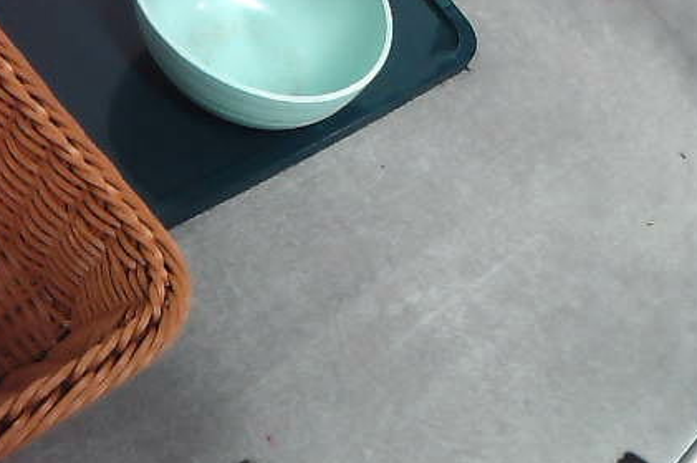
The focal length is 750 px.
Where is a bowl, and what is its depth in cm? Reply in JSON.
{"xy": [260, 9], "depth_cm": 40.4}
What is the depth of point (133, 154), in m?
0.346
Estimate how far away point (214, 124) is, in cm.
37.2
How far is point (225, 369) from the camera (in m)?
0.328
